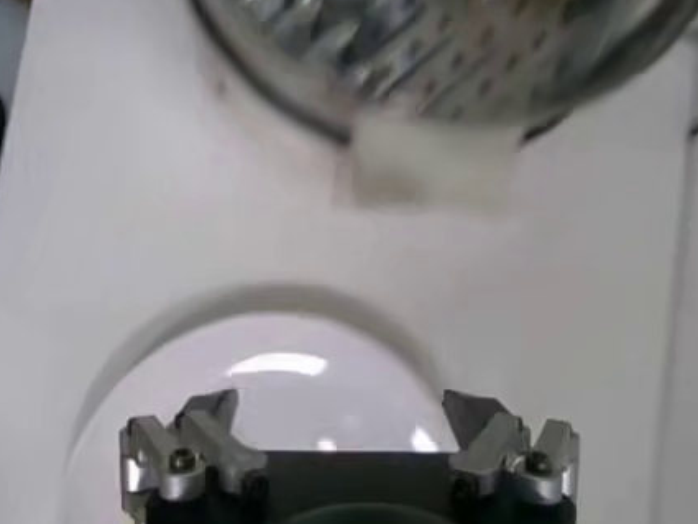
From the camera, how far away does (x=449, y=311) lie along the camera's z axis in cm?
46.9

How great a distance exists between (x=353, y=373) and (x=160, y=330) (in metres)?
0.160

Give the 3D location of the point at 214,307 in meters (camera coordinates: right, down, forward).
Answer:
(-0.110, 0.037, 0.431)

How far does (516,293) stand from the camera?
0.481 meters

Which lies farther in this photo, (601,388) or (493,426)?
(601,388)

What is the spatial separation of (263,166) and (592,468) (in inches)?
15.40

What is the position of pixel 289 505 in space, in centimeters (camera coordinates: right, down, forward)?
(-1.6, 6.5, 14.1)

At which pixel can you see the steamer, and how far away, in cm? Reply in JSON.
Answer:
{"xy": [444, 51], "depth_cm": 32.2}

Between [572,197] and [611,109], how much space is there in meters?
0.094

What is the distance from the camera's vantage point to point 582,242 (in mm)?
496

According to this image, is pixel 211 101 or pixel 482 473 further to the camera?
pixel 211 101

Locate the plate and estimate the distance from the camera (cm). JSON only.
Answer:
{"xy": [280, 413], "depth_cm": 43.0}

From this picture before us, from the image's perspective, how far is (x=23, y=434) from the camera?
395 mm

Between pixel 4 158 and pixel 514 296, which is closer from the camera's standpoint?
pixel 4 158

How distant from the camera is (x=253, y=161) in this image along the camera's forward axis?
445 mm

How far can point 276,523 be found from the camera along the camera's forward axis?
133 millimetres

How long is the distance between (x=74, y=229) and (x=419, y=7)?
0.993 feet

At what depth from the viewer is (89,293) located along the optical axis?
0.413 metres

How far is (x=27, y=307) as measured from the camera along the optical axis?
1.325ft
